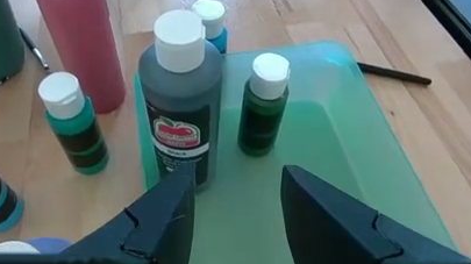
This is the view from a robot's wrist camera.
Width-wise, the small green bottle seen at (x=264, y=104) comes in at 0.032 meters.
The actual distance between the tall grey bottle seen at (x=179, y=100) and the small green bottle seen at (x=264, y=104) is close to 0.094 meters.
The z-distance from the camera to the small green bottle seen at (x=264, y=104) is 0.279 meters.
